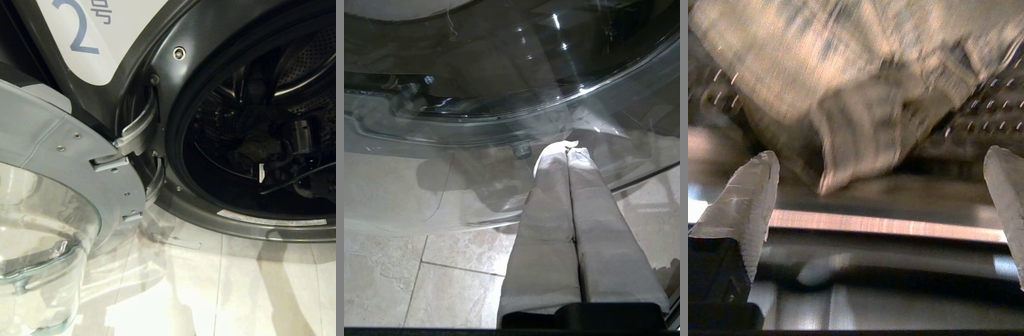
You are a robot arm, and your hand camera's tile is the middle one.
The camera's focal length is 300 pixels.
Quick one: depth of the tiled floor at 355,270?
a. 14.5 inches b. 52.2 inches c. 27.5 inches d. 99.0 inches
c.
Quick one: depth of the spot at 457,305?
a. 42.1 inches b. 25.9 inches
b.
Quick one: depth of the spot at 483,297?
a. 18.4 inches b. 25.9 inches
b.
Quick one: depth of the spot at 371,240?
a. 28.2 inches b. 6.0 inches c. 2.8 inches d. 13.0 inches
a.
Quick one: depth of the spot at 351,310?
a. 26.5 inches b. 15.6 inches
a.
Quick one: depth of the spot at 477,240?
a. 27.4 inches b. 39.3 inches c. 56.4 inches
a.
